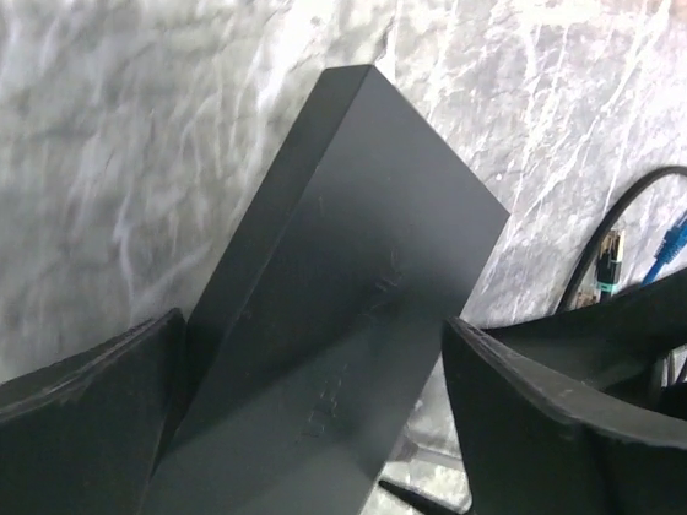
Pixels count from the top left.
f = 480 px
Out of point (385, 455) and the blue plug at (675, 234), the one further from the camera is the blue plug at (675, 234).
From the blue plug at (675, 234) to point (81, 25) it is 38.3 centimetres.
From where the picture was taken, the box at (333, 291) is about 15.6 centimetres away.
From where the picture was taken, point (203, 390) is about 13.3 centimetres away.
Point (210, 179) lies at roughly 14.8 centimetres from the camera.
Point (250, 114) appears at a camera distance of 15.1 centimetres.
Point (81, 25) is at a depth of 11.8 centimetres.
Point (162, 298) has a depth from the camera of 14.8 centimetres.
